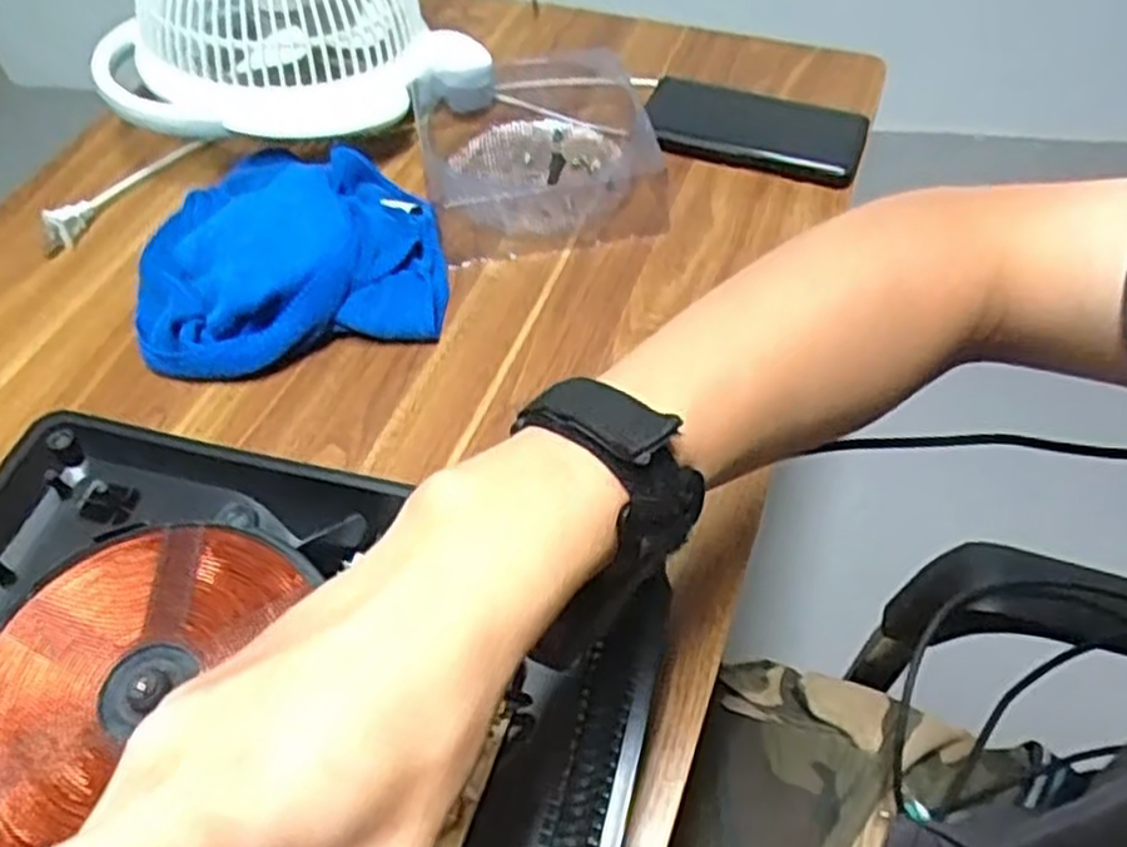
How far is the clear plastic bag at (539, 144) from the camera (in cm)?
67.1
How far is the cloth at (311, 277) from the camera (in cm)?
61.1
